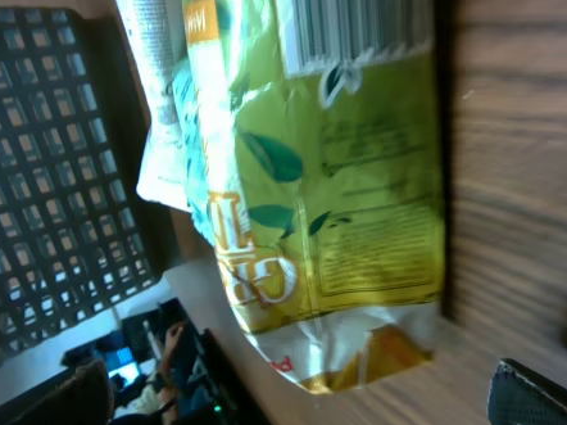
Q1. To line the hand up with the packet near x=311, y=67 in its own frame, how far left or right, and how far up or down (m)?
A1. Shift 0.003 meters right and 0.066 meters up.

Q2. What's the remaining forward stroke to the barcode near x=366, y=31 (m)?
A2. 0.022 meters in the pointing direction.

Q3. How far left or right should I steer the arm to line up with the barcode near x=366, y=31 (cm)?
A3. I'd say 1.4 centimeters right.

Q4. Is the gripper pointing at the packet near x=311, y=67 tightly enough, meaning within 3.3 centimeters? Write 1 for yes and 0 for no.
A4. 0

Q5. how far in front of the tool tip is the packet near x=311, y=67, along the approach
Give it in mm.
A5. 20 millimeters along the approach axis.

